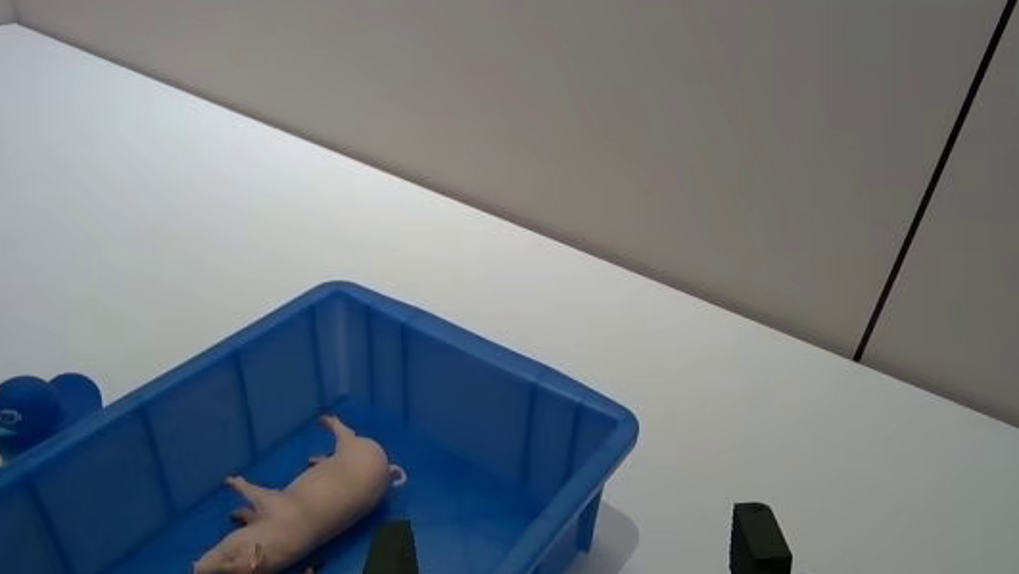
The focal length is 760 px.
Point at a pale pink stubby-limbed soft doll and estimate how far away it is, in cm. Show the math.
Location: (292, 521)
Edge pixels: (207, 573), (365, 438)
Size in the image = √((365 - 207)² + (573 - 438)²) = 208 px
True size ≈ 8.6 cm
Depth = focal length × true size / size in the image = 760 × 8.6 / 208 = 31.4 cm
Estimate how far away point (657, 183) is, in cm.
53.3
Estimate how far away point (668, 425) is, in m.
0.43
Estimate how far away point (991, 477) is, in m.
0.42
